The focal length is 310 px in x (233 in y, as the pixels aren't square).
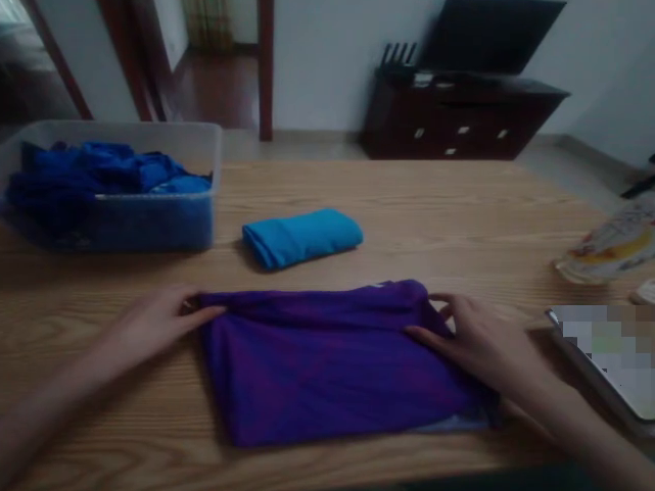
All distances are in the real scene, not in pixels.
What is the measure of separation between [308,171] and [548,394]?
657 mm

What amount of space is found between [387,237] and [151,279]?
38.6cm

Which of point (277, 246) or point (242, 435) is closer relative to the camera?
point (242, 435)

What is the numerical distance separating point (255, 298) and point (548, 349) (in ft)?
1.247

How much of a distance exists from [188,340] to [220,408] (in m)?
0.106

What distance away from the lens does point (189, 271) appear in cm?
43.4

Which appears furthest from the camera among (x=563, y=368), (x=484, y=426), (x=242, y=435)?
(x=563, y=368)

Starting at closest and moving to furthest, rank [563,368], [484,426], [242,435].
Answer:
[242,435] → [484,426] → [563,368]

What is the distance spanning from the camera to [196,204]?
0.384 metres

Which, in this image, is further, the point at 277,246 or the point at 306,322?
the point at 277,246

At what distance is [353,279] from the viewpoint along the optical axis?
0.453 m

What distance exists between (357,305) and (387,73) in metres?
2.366

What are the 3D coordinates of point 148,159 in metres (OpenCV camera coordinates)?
(-0.271, -0.172, 0.474)

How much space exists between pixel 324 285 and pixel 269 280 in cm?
7.9

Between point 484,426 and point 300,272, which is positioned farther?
point 300,272

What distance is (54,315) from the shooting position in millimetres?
342

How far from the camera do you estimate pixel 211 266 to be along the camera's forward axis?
44.8 cm

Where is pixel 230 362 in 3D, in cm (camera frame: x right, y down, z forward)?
(-10.2, 16.3, 30.3)

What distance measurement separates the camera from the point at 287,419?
0.897ft

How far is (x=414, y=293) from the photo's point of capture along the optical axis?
0.426 m

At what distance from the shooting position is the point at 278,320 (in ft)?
1.133

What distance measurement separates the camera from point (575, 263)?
52.0 centimetres

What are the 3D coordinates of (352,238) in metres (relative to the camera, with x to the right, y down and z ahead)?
(0.037, -0.013, 0.516)
